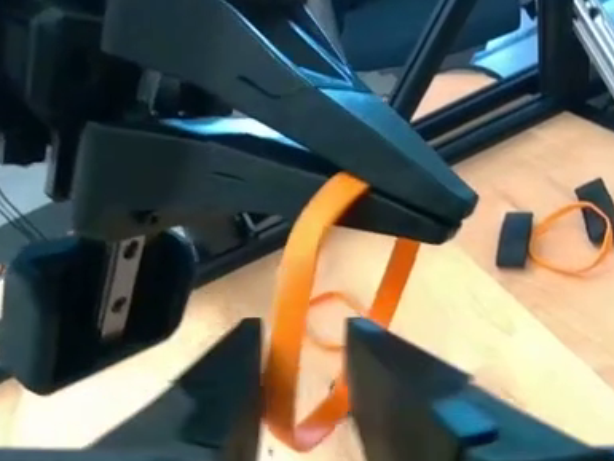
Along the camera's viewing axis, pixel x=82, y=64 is 115 millimetres out.
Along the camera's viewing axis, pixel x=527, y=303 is 374 millimetres out.
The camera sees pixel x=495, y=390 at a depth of 331 millimetres.
